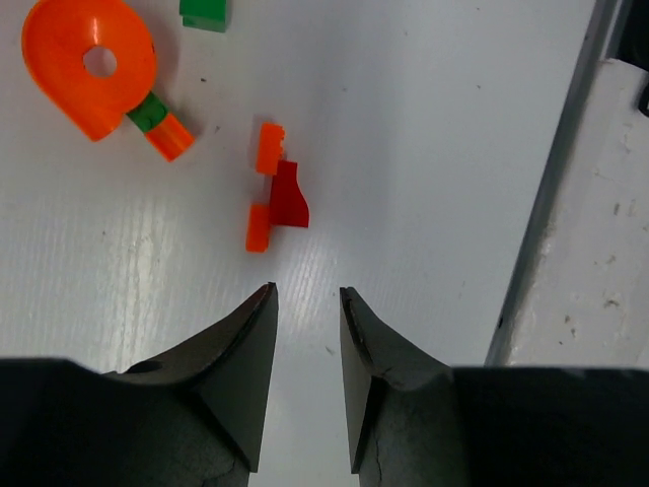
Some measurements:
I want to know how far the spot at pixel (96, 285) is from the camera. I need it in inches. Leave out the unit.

7.8

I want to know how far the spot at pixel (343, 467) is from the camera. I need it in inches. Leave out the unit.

10.0

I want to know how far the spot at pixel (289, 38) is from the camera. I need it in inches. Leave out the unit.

7.7

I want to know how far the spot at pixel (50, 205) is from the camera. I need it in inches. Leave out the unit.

7.3

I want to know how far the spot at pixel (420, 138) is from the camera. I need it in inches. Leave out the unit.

8.7

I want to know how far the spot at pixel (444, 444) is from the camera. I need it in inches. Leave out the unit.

1.3

